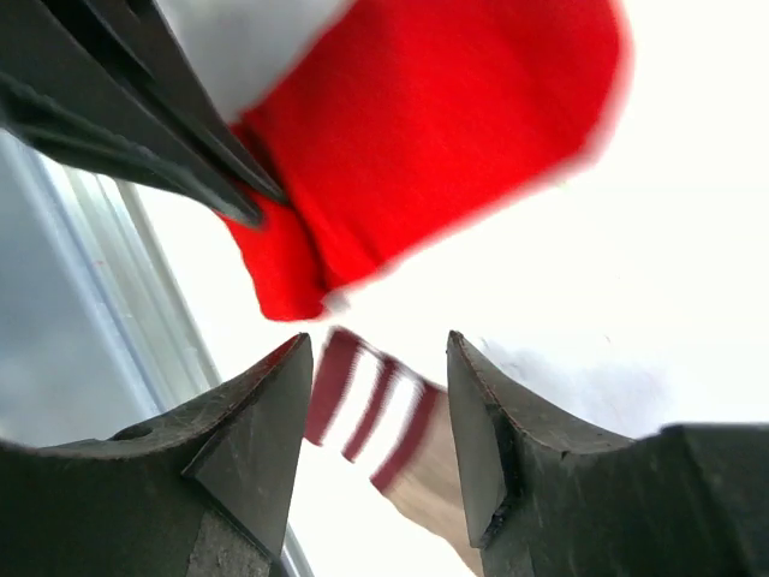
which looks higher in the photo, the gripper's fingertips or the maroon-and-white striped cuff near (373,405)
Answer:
The gripper's fingertips.
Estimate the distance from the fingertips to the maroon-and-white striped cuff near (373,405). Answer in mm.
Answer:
73 millimetres.
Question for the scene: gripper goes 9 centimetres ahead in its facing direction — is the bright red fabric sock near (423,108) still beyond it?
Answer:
No.
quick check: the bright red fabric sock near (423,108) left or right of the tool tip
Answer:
Right.
